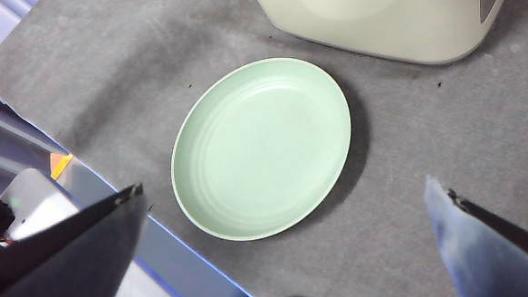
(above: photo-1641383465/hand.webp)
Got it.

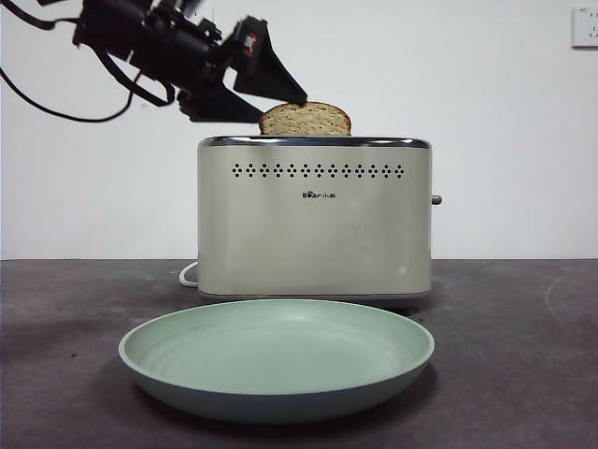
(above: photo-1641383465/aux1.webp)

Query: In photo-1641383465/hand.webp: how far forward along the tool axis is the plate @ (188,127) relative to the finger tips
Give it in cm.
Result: Around 30.4 cm to go.
